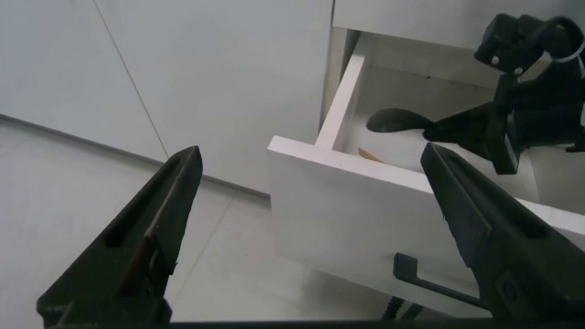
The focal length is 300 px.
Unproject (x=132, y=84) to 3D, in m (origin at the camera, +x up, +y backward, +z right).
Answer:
(0.165, -0.591, -0.314)

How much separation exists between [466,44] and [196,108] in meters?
0.456

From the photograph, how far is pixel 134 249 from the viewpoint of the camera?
0.245ft

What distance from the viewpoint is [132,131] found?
72.0 centimetres

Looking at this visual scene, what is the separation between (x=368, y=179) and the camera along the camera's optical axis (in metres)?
0.232

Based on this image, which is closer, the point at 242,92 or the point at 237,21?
the point at 237,21

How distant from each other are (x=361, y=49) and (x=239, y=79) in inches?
7.96

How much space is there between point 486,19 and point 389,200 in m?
0.244

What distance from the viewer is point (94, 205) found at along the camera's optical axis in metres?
0.812

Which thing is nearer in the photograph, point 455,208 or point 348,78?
point 455,208

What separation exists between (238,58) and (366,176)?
1.064 ft

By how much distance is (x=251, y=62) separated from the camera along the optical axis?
46.2 centimetres

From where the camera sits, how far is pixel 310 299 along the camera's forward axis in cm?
65.5

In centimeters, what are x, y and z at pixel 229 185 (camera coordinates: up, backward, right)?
(-5.2, -82.9, -16.8)

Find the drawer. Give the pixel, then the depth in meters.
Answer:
(366, 197), 0.250 meters

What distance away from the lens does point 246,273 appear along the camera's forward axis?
0.689 metres

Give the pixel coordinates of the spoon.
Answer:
[397, 119]

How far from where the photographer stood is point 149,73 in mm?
553

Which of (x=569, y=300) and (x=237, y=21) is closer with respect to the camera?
(x=569, y=300)
